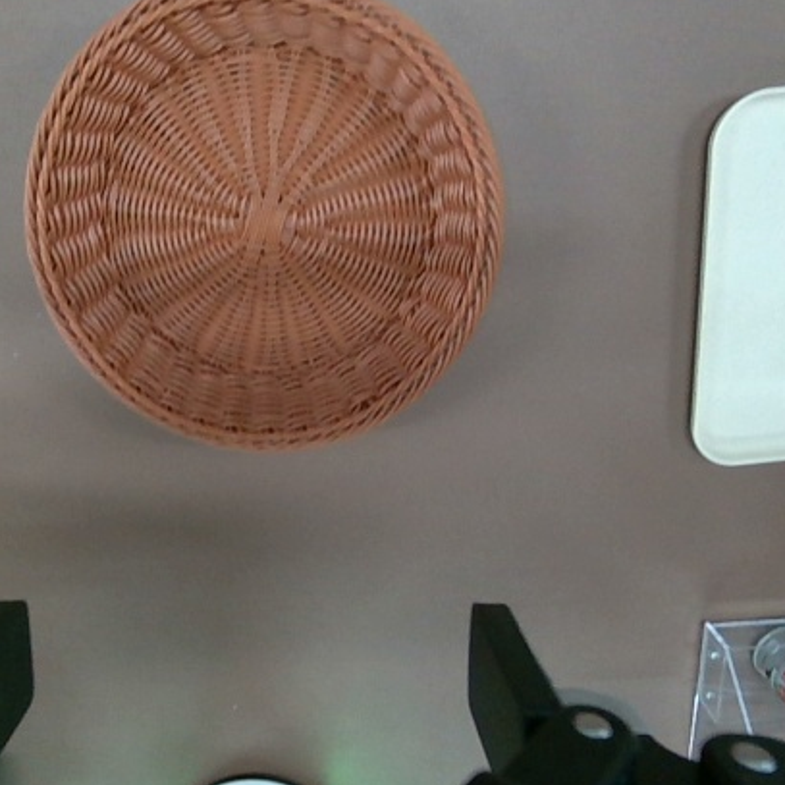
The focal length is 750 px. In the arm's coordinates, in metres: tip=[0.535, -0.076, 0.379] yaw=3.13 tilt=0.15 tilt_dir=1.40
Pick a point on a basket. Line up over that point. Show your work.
Basket: at (265, 220)
Where the gripper would land: (302, 287)
Gap right in the image ~ -0.024 m
Gap up in the image ~ 0.045 m
Image right, in the arm's axes = (cos(yaw), sin(yaw)) = (cos(3.13), sin(3.13)) = (-1.000, 0.012)
Image up, in the arm's axes = (-sin(yaw), cos(yaw)) = (-0.012, -1.000)
Move = gap right * image right + gap up * image up = -0.024 * (-1.000, 0.012) + 0.045 * (-0.012, -1.000) = (0.023, -0.045) m
Target = tip + move = (0.535, -0.076) + (0.023, -0.045) = (0.558, -0.121) m
Distance to move = sqrt(0.023**2 + (-0.045)**2) = 0.051 m
Lined up already (within 0.02 m)? 0.051 >= 0.02, so no
